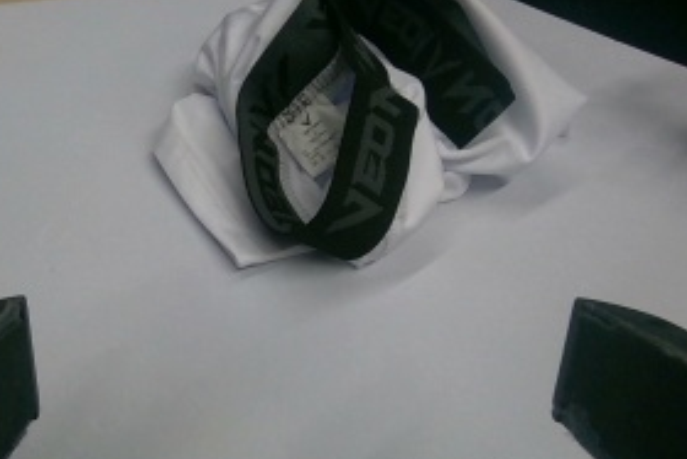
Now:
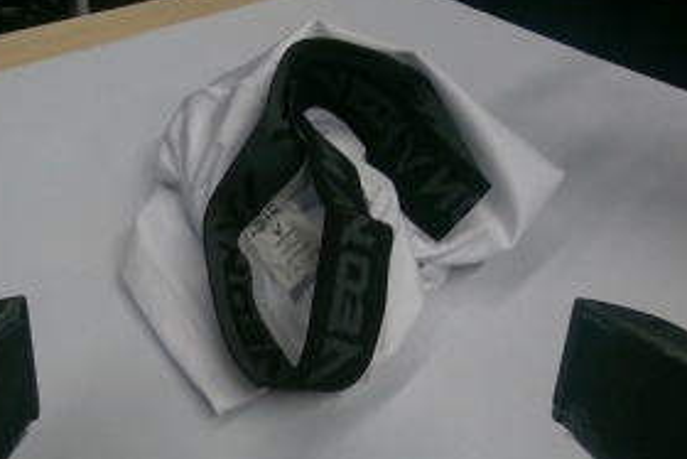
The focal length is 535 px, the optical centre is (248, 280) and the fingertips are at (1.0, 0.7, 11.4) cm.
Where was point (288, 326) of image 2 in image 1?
[311, 205]
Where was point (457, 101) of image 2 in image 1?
[486, 22]
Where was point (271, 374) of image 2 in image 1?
[293, 231]
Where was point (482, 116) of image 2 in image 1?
[509, 37]
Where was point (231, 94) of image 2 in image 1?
[270, 5]
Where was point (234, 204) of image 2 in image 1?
[267, 89]
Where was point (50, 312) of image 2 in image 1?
[85, 193]
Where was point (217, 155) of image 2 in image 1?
[253, 47]
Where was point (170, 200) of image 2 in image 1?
[205, 101]
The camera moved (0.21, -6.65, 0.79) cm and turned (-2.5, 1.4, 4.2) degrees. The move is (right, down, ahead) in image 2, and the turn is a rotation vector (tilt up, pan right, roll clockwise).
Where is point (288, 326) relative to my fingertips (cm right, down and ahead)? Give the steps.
In image 1: (311, 205)
Lens distortion: small
With the camera's turn undone = (311, 205) rotated by (2.5, -1.4, -4.2) degrees = (292, 177)
Parallax in y = 177 - 326 = -149 px
Pixels from centre = 177 - 280 = -103 px
Depth = (focal length * move down - pixels from centre * move ahead) / parallax = (535 * (-6.65) - (-103) * 0.79) / (-149) = (-3557.75 - (-81.37)) / (-149) = -3476.38 / (-149) = 23.3 cm
Right of the camera = (x - centre x) * depth / focal length = (288 - 248) * 23.3 / 535 = 1.7 cm
Down from the camera = (y - centre y) * depth / focal length = (326 - 280) * 23.3 / 535 = 2.0 cm
Offset = (right, down, depth) - fingertips = (1.7, 2.0, 23.3) - (1.0, 0.7, 11.4) = (0.7, 1.3, 11.9) cm
If I closed now, would that point be between the fingertips? no
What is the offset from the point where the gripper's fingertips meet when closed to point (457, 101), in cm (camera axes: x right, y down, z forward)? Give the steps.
In image 1: (486, 22)
Lens distortion: small
With the camera's turn undone = (486, 22) rotated by (2.5, -1.4, -4.2) degrees = (455, -21)
Parallax in y = -21 - 101 = -122 px
Pixels from centre = -21 - 280 = -301 px
Depth = (focal length * move down - pixels from centre * move ahead) / parallax = (535 * (-6.65) - (-301) * 0.79) / (-122) = (-3557.75 - (-237.79)) / (-122) = -3319.96 / (-122) = 27.2 cm
Right of the camera = (x - centre x) * depth / focal length = (457 - 248) * 27.2 / 535 = 10.6 cm
Down from the camera = (y - centre y) * depth / focal length = (101 - 280) * 27.2 / 535 = -9.1 cm
Offset = (right, down, depth) - fingertips = (10.6, -9.1, 27.2) - (1.0, 0.7, 11.4) = (9.6, -9.8, 15.8) cm
If I closed now, would that point be between the fingertips? no
